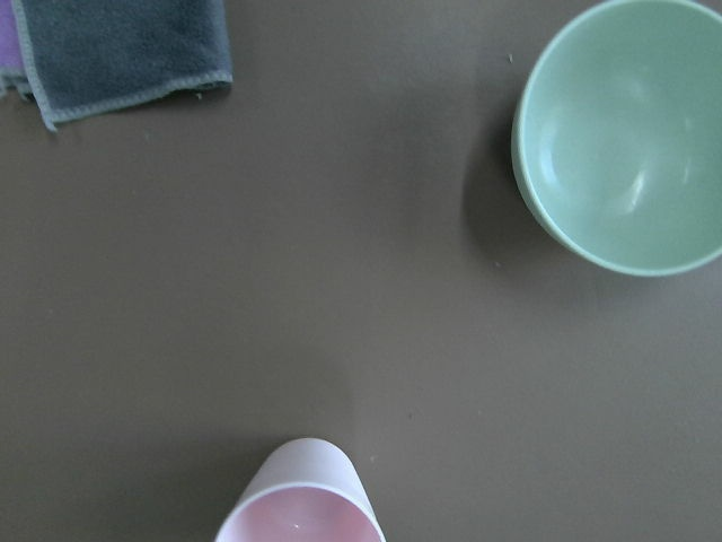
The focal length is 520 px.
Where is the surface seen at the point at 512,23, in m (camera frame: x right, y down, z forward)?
(0.087, -0.143, 0.303)

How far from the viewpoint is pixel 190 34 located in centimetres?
27.9

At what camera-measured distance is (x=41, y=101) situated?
0.279 m

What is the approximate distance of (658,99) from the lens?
29.0 cm

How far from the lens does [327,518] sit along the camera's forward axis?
0.308 m

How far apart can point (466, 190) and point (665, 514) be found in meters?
0.235

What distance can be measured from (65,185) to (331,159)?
0.489 ft

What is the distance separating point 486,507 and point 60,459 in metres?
0.250

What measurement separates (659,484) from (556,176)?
0.655ft

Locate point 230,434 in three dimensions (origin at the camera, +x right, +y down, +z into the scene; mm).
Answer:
(-76, 96, 303)

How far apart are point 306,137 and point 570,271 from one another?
0.174 meters

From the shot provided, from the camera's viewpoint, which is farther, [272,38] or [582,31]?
[272,38]

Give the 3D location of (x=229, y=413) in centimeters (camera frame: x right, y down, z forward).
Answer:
(-7.7, 8.4, 30.2)

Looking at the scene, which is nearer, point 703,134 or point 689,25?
point 689,25

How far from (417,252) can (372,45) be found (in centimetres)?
12.1

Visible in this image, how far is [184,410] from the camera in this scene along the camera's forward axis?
11.83 inches

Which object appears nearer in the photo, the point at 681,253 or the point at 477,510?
the point at 681,253

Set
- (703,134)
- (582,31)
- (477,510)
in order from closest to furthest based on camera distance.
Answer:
(582,31) → (703,134) → (477,510)

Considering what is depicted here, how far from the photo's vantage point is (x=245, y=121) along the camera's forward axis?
0.296m

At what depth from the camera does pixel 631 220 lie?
29.6 cm

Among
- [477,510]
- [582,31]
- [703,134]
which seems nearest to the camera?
[582,31]

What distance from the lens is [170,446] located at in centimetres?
30.1

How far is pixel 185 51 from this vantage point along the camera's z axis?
0.917ft
